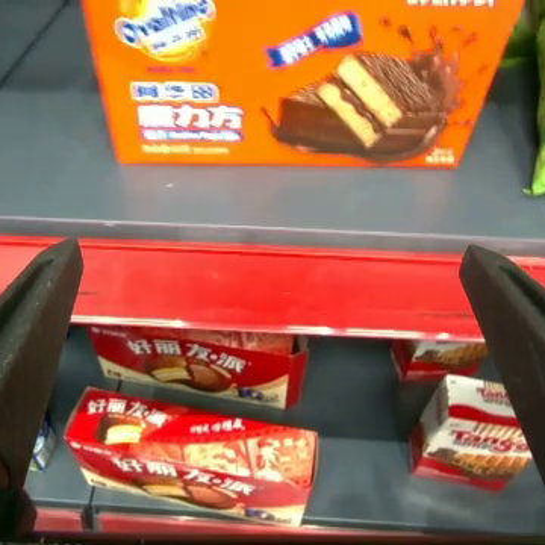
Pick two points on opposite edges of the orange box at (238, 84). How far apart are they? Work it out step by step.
Real size ≈ 17.8 cm
Edges: (100, 84), (489, 84)
Size in pixels = 489 - 100 = 389 px
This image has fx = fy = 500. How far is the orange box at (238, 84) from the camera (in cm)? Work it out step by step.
Depth = focal length * real size / size in pixels = 500 * 17.8 / 389 = 22.9 cm
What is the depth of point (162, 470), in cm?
48.7
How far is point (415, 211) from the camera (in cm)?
23.6
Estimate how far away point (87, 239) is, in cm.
23.1
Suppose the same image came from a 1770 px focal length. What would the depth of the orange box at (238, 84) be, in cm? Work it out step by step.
Depth = focal length * real size / size in pixels = 1770 * 17.8 / 389 = 81.0 cm
